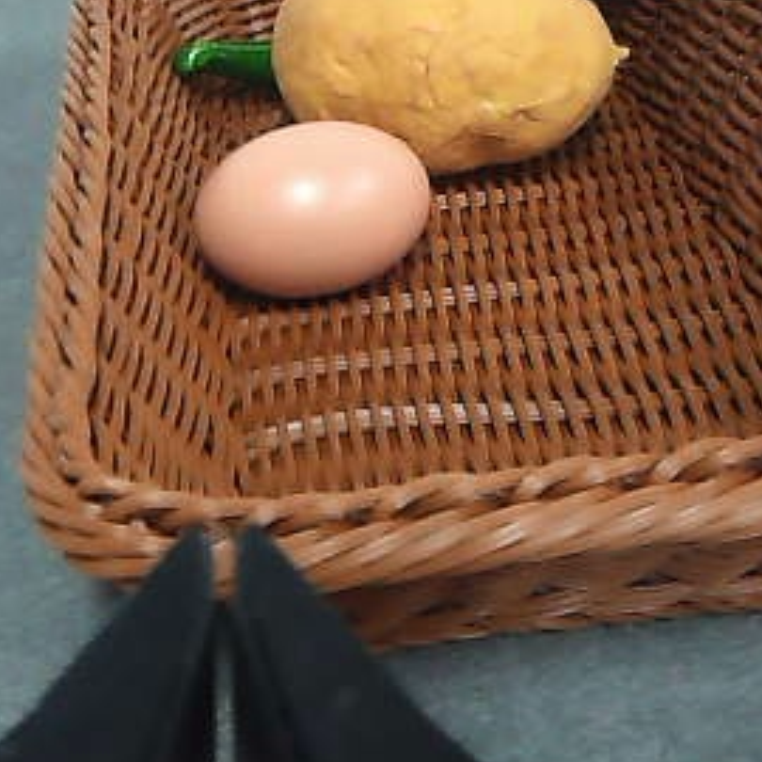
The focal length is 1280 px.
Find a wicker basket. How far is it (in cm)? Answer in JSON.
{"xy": [740, 348], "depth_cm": 29.8}
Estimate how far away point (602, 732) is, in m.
0.233
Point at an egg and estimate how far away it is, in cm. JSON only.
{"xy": [311, 207], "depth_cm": 31.0}
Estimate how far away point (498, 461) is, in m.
0.279
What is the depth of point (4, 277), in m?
0.380
